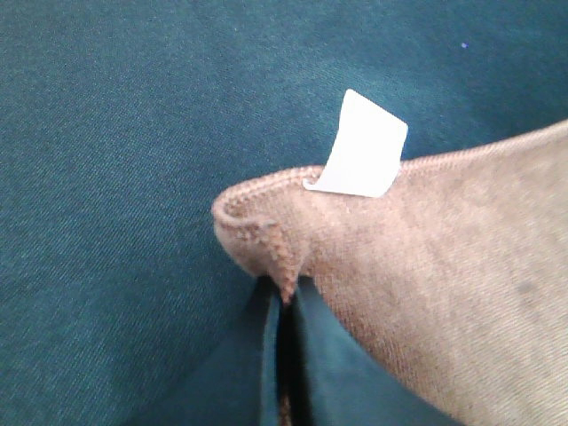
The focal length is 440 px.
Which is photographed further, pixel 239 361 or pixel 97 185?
pixel 97 185

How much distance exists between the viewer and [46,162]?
0.27 meters

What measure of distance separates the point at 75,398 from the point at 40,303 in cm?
5.4

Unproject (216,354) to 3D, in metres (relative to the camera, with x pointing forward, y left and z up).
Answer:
(0.079, 0.012, -0.029)

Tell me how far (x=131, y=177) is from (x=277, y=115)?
10.0cm

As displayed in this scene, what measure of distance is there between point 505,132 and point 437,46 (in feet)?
0.27

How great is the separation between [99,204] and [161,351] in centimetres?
9.4

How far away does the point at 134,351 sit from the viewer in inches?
8.74

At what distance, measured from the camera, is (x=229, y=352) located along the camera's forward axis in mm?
79

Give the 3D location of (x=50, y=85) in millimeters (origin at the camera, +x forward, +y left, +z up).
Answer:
(296, 156, 72)

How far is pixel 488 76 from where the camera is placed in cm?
30.3

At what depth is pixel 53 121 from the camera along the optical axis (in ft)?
0.93

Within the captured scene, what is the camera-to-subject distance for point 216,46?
31.5 cm

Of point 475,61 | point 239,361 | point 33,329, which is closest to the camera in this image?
point 239,361

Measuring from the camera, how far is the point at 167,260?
0.24m

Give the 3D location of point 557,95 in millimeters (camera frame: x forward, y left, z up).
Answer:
(297, -185, 66)

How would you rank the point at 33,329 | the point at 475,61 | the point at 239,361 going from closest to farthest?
1. the point at 239,361
2. the point at 33,329
3. the point at 475,61

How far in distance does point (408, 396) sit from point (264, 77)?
0.26m

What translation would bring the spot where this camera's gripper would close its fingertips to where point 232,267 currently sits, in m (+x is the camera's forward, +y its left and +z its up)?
(0.119, 0.028, -0.009)

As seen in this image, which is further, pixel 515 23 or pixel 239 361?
pixel 515 23

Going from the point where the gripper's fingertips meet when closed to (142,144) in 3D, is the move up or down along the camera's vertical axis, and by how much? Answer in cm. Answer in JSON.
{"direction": "up", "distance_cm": 6.3}

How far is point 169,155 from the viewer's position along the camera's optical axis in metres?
0.27

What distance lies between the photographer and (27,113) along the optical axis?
286 millimetres

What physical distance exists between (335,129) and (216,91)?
0.08 m

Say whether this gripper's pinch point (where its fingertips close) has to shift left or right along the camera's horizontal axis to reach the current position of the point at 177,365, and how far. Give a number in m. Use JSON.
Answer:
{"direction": "left", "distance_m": 0.052}

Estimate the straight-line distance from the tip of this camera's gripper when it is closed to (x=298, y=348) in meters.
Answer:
0.03
